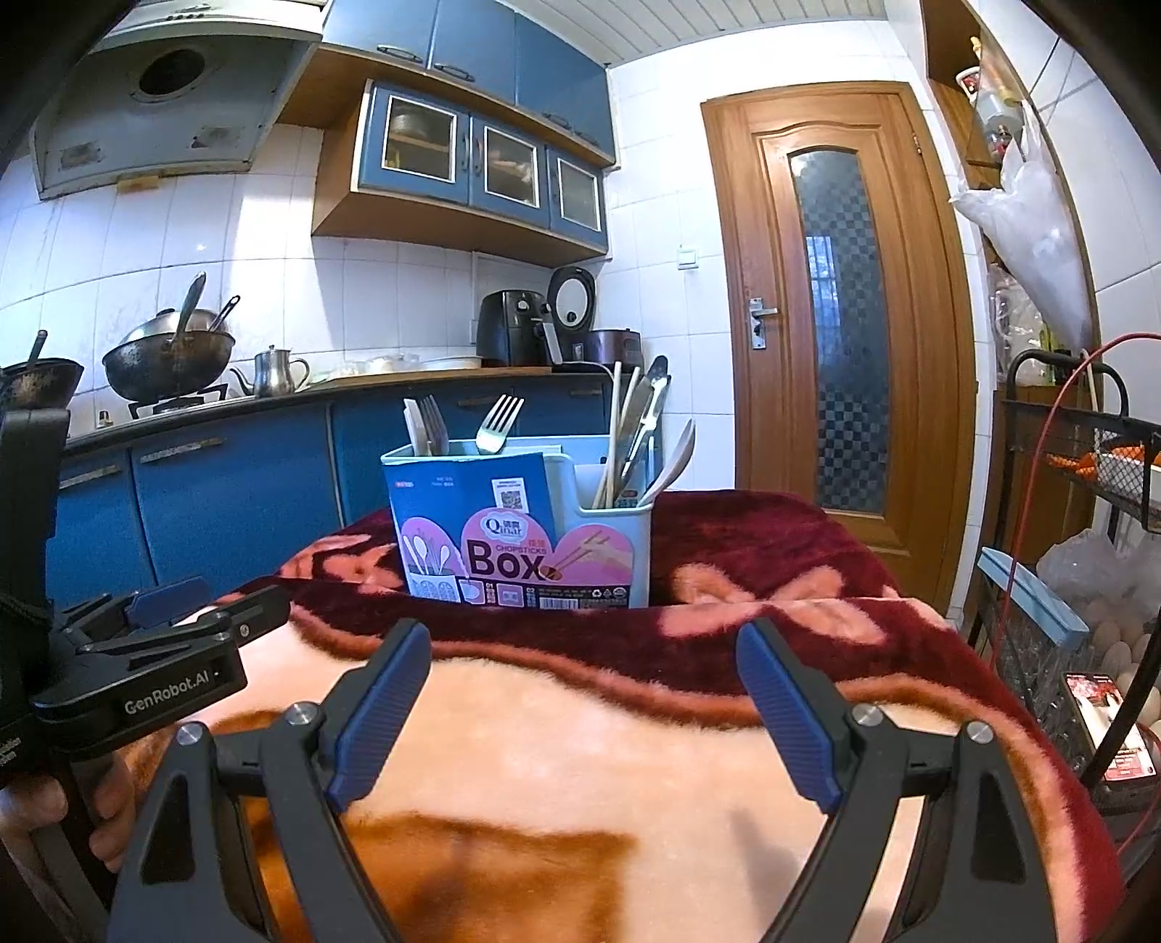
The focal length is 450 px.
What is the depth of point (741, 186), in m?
1.214
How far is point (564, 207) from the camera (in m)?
1.360
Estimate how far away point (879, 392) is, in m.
1.161
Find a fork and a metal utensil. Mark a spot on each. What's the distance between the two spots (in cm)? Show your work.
Fork: at (498, 423), depth ≈ 33.9 cm
Metal utensil: at (683, 453), depth ≈ 27.3 cm
Gap in the image plane ≈ 13.2 cm
Depth gap = 33.9 - 27.3 = 6.6 cm
Total distance = √(gap in the image plane² + depth gap²) = √(13.2² + 6.6²) = 14.8 cm
